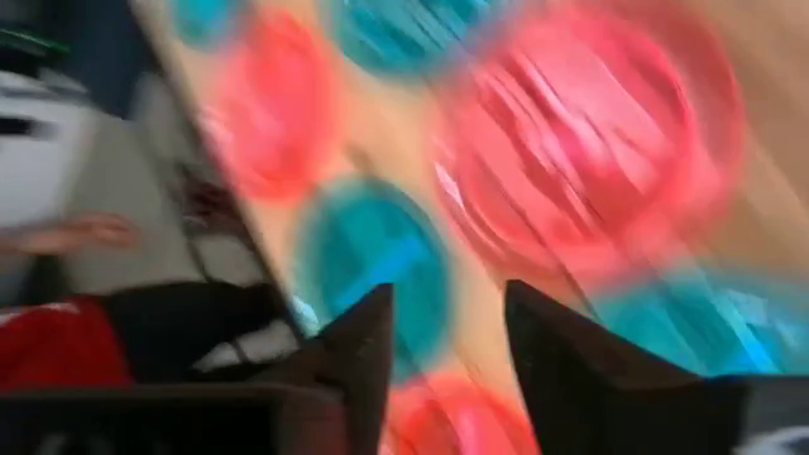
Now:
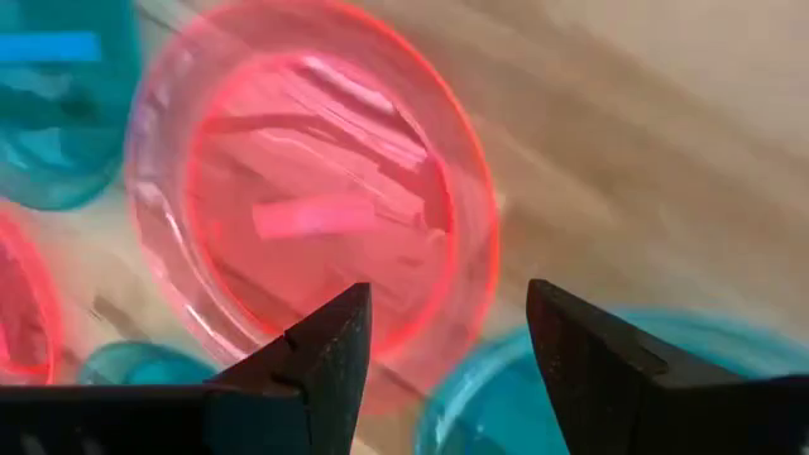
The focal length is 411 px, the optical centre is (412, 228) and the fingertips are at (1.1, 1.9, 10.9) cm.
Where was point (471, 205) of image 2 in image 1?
[701, 177]
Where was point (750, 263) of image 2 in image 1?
out of view
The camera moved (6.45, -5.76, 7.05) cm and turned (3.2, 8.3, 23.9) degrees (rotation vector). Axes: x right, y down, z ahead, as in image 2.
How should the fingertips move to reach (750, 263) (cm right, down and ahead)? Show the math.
Match in image 1: out of view, so can't triangulate
Estimated depth ≈ 11.9 cm
Right of the camera = (x - centre x) * depth / focal length = (750 - 412) * 11.9 / 411 = 9.8 cm
Down from the camera = (y - centre y) * depth / focal length = (263 - 228) * 11.9 / 411 = 1.0 cm
Offset = (right, down, depth) - fingertips = (9.8, 1.0, 11.9) - (1.1, 1.9, 10.9) = (8.7, -0.9, 1.0) cm
Between the fingers? no
